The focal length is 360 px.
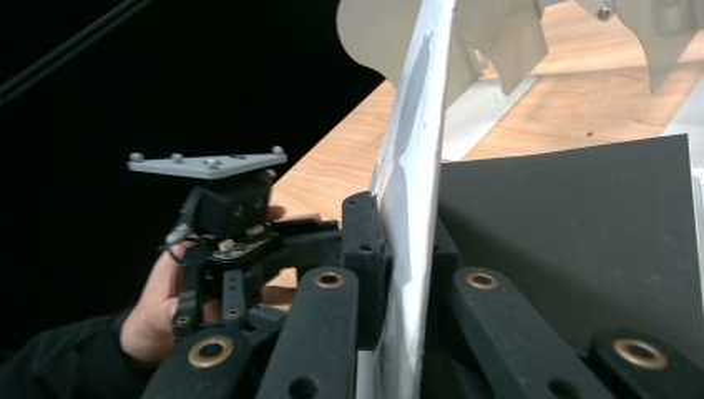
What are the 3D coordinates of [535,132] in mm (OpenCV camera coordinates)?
(161, -59, 315)

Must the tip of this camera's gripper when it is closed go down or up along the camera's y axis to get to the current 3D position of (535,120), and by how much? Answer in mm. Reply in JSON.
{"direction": "up", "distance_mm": 78}

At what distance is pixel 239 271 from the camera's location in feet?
0.664

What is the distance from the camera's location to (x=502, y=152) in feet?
1.053

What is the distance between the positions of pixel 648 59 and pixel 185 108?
802 millimetres

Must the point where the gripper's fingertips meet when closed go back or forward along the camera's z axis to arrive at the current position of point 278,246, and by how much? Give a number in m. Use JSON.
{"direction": "forward", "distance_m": 0.126}

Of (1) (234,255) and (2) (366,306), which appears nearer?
(2) (366,306)

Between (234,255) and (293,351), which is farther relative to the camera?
(234,255)

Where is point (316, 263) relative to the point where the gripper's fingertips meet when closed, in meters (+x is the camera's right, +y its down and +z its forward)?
(-0.032, 0.036, 0.129)

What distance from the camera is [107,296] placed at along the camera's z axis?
2.754ft

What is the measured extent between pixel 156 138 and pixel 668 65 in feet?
2.772

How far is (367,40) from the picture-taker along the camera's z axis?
34.6 centimetres

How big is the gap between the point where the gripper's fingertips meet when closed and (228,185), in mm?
139

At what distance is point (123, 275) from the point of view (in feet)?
2.757

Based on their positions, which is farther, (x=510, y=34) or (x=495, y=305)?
(x=510, y=34)

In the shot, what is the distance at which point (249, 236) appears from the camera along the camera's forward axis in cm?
23.6

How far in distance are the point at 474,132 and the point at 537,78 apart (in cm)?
8.8

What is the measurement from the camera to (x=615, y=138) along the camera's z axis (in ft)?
0.851

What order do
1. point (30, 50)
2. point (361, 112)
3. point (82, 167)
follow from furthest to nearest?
point (82, 167) > point (30, 50) > point (361, 112)

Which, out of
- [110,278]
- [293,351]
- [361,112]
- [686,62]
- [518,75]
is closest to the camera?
[293,351]

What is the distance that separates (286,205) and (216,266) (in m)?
0.297

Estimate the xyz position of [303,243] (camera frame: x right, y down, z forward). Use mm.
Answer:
(-32, 29, 239)

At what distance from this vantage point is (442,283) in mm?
79

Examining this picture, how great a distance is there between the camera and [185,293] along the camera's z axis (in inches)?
7.28

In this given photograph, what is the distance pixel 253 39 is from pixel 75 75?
35.8 cm

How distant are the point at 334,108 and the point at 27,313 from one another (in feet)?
2.746

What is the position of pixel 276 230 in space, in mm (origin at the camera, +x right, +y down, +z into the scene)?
(-52, 22, 253)
